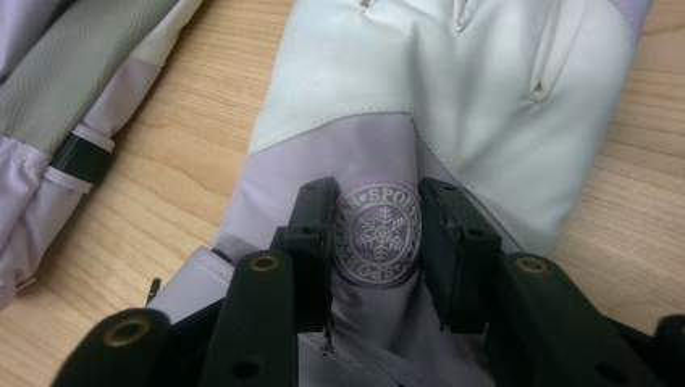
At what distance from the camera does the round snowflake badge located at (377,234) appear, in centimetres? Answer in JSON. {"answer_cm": 9.1}
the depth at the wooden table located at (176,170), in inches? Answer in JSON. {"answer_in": 6.0}
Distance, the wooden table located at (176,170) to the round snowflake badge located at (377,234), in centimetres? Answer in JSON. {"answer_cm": 10.4}
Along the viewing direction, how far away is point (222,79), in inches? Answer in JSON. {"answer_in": 6.4}
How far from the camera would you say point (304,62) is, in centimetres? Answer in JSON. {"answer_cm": 11.1}
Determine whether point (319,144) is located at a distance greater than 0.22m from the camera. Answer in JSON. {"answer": false}
